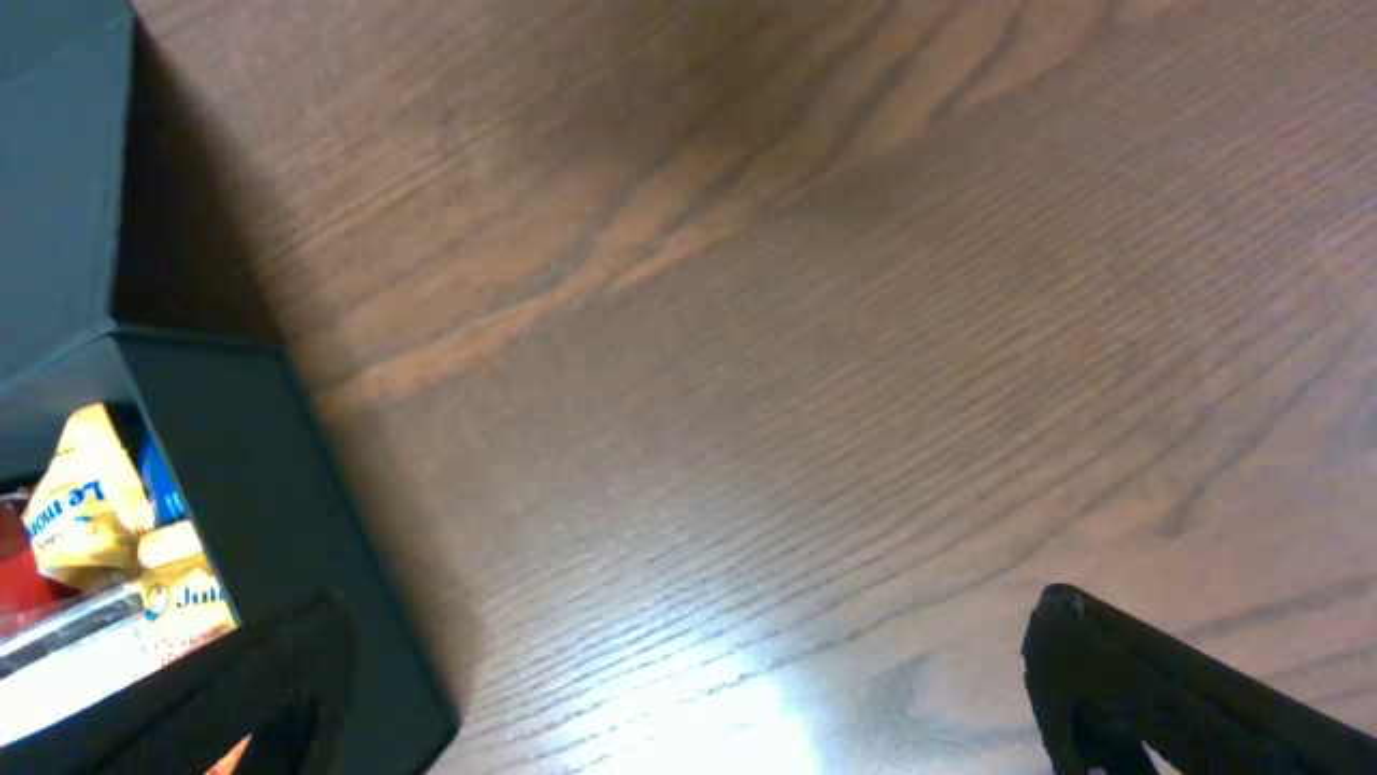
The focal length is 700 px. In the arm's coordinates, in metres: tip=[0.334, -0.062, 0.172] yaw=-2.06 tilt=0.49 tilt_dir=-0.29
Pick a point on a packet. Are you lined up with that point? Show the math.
Packet: at (89, 515)
Going straight down, the gripper lands at: (733, 496)
Offset right in the image ≈ -0.235 m
Offset up in the image ≈ -0.007 m
Image right, in the arm's axes = (cos(yaw), sin(yaw)) = (cos(-2.06), sin(-2.06)) = (-0.470, -0.883)
Image up, in the arm's axes = (-sin(yaw), cos(yaw)) = (0.883, -0.470)
Move = offset right * image right + offset up * image up = -0.235 * (-0.470, -0.883) + (-0.007) * (0.883, -0.470) = (0.104, 0.211) m
New position = tip + move = (0.334, -0.062) + (0.104, 0.211) = (0.438, 0.149) m
Length of the move = sqrt(0.104^2 + 0.211^2) = 0.235 m
Lined up (within 0.02 m)? 0.235 >= 0.02, so no
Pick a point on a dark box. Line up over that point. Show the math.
Dark box: at (211, 388)
Going straight down, the gripper lands at: (733, 496)
Offset right in the image ≈ -0.185 m
Offset up in the image ≈ 0.040 m
Image right, in the arm's axes = (cos(yaw), sin(yaw)) = (cos(-2.06), sin(-2.06)) = (-0.470, -0.883)
Image up, in the arm's axes = (-sin(yaw), cos(yaw)) = (0.883, -0.470)
Move = offset right * image right + offset up * image up = -0.185 * (-0.470, -0.883) + 0.040 * (0.883, -0.470) = (0.122, 0.145) m
New position = tip + move = (0.334, -0.062) + (0.122, 0.145) = (0.456, 0.083) m
Length of the move = sqrt(0.122^2 + 0.145^2) = 0.189 m
Already lined up (within 0.02 m)? 0.189 >= 0.02, so no
